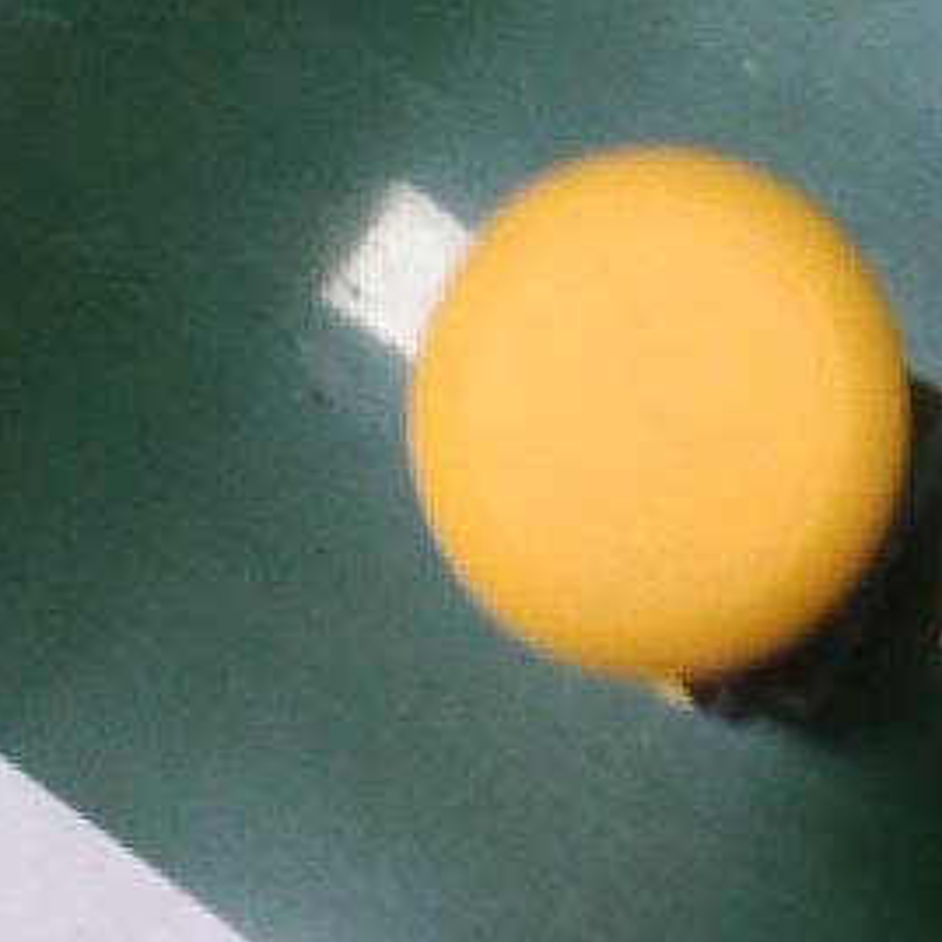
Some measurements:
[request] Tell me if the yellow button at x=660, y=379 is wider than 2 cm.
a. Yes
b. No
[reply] a
